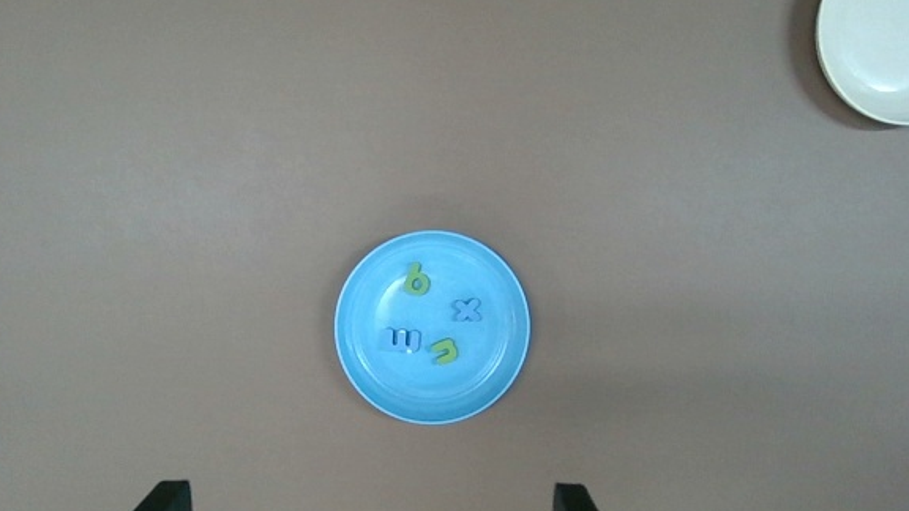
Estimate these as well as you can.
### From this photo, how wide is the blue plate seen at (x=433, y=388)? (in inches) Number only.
7.8

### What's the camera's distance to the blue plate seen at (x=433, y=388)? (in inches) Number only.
25.4

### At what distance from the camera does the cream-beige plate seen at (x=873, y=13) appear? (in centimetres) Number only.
63.1

